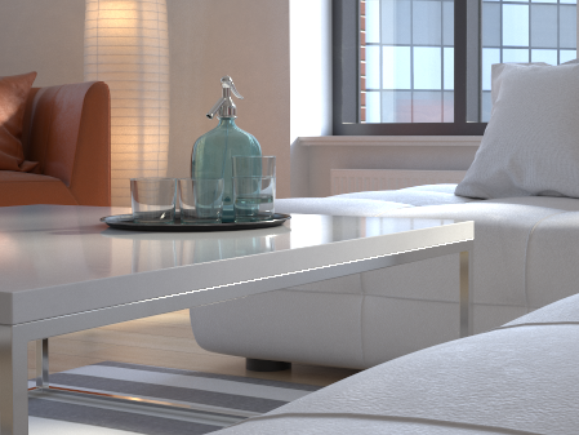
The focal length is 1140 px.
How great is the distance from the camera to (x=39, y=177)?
4.06 meters

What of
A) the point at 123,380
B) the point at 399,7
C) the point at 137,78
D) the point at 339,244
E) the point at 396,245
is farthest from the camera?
the point at 399,7

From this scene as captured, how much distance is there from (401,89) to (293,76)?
1.75ft

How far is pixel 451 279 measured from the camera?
252 cm

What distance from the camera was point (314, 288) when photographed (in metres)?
2.72

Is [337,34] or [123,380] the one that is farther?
[337,34]

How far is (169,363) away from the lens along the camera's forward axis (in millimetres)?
3098

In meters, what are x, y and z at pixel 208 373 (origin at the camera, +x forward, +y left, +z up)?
(2.90, 0.20, -0.39)

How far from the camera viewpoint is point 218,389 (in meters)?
2.71

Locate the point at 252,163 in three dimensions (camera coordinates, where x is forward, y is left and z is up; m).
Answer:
(1.97, 0.06, 0.09)

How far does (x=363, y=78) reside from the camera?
527cm

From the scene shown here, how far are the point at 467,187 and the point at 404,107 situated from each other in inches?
78.5

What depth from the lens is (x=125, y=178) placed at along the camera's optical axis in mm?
4787

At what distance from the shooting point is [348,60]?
5.23 m

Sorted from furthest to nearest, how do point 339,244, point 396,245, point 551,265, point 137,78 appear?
point 137,78, point 551,265, point 396,245, point 339,244

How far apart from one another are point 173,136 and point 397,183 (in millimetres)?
1166

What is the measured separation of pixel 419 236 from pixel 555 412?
1.19 meters

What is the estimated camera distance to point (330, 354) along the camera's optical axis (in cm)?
273

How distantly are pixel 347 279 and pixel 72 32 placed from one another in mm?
2925

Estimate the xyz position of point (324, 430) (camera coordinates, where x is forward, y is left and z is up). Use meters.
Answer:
(0.69, -0.02, -0.13)

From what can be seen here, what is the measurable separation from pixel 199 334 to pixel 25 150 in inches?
78.6

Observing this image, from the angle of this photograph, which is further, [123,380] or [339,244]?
[123,380]

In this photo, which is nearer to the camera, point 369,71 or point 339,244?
point 339,244
